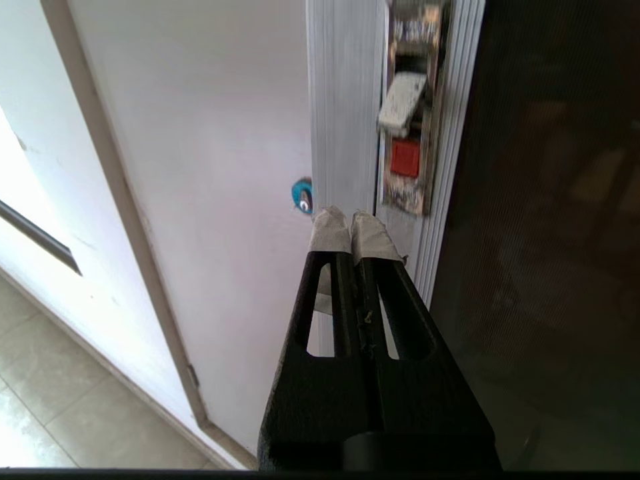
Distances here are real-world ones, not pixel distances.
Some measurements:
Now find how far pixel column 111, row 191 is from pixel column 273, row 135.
That's roughly 0.481 m.

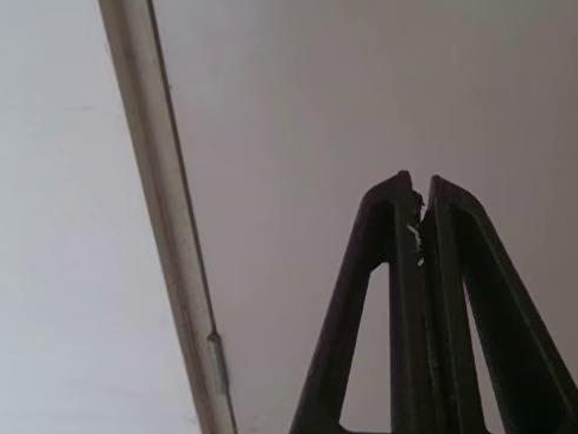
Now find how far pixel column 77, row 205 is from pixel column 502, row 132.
That's roughly 0.417 m.

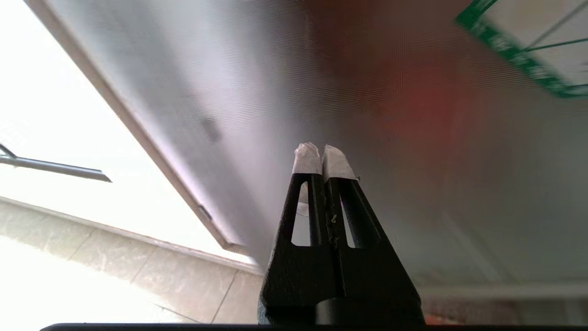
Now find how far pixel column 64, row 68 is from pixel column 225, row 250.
That's roughly 0.942 m.

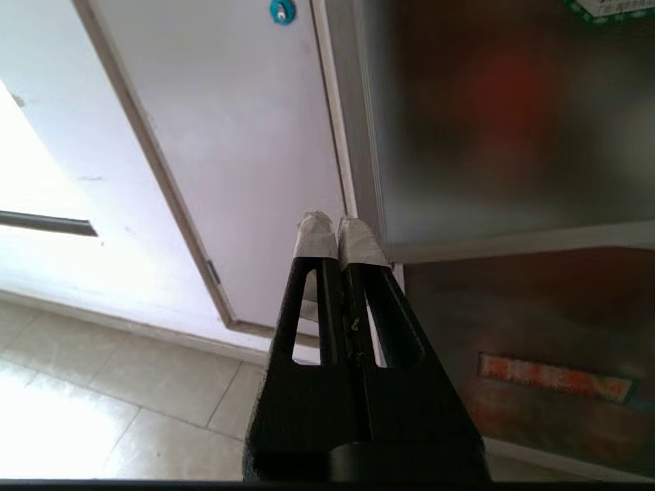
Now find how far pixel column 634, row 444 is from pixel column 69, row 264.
That's roughly 1.865 m.

